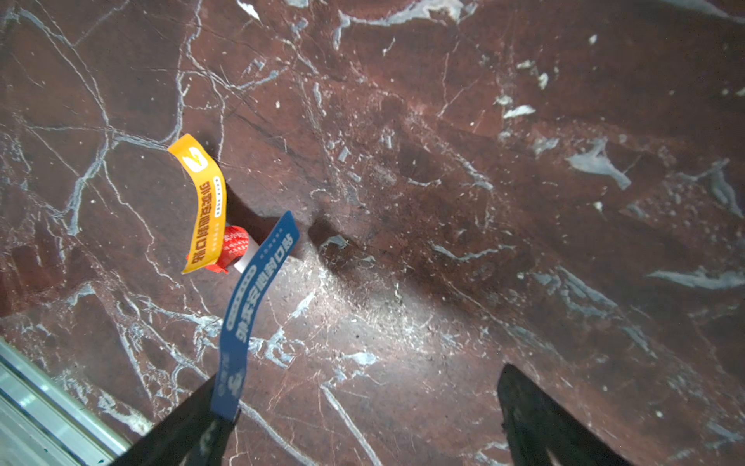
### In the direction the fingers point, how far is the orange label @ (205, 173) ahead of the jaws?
8.9 centimeters

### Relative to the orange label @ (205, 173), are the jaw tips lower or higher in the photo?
lower

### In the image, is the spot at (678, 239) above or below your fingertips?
above

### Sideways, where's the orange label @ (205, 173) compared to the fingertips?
9.6 centimeters to the left

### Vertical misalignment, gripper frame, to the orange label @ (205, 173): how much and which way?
4.6 centimeters up

